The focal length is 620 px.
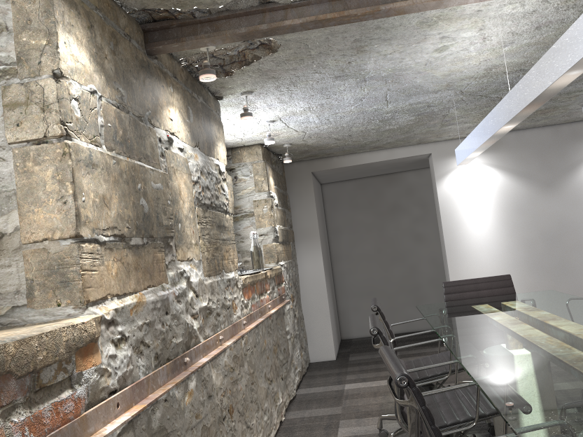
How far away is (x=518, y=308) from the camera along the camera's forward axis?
345 centimetres

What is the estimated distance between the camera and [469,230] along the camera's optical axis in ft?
21.2

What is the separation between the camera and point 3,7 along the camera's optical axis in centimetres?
174

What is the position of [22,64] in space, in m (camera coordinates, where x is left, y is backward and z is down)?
(0.74, -1.72, -0.43)

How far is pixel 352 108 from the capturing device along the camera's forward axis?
4.46m

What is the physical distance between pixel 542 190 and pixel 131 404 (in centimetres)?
557

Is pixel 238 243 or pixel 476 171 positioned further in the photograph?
pixel 476 171

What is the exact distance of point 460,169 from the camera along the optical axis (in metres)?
6.50

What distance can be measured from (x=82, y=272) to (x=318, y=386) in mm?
4009

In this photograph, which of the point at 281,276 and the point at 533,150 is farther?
the point at 533,150

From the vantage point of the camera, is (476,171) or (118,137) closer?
(118,137)

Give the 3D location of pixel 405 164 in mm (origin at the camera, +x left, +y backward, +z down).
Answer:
(-1341, -7268, -630)

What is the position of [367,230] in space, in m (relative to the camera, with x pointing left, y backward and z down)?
(-0.97, -7.95, 0.16)

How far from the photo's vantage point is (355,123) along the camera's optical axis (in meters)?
5.02

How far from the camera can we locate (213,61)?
3.08 meters

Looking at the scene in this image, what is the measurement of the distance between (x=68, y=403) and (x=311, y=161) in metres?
5.38

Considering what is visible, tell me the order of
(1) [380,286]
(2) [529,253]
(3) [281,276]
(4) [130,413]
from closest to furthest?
(4) [130,413]
(3) [281,276]
(2) [529,253]
(1) [380,286]

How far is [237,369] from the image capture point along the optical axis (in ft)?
10.7

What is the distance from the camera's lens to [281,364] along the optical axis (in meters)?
4.74

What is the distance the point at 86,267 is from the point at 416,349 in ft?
17.5

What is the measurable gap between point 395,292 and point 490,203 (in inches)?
76.7

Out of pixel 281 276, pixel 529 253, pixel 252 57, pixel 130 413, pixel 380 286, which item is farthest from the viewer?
pixel 380 286

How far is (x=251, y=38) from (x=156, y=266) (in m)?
1.00
